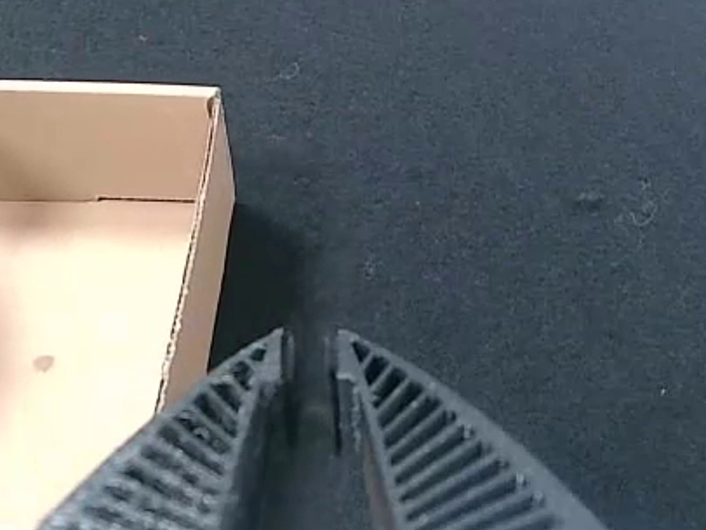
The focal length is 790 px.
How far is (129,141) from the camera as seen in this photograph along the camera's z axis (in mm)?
261

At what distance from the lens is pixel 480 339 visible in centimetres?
25.1

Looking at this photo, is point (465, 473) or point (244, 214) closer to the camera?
point (465, 473)

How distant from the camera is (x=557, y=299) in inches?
10.23

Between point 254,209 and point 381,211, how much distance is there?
0.05 m

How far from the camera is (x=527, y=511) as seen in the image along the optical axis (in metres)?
0.09

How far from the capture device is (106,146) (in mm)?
263

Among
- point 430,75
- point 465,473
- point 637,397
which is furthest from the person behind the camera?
point 430,75

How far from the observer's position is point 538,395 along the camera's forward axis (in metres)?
0.24

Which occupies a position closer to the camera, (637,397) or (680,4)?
(637,397)

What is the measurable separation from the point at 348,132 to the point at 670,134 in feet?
0.41

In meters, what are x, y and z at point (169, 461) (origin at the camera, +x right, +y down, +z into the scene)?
(-0.024, 0.025, 0.103)

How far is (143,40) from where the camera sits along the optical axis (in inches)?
13.45

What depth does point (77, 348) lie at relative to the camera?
24.8cm

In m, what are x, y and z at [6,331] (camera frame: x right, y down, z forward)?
(-0.109, 0.021, 0.252)

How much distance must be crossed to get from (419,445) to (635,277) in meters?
0.18

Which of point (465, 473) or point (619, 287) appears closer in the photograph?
point (465, 473)

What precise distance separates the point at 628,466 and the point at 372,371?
134 millimetres

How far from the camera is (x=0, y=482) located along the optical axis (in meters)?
0.22

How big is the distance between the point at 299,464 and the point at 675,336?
125mm

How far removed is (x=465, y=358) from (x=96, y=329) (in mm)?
116

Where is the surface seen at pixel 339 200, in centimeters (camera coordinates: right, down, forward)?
(-0.5, -2.3, 28.6)

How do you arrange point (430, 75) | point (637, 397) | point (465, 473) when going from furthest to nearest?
point (430, 75) > point (637, 397) > point (465, 473)
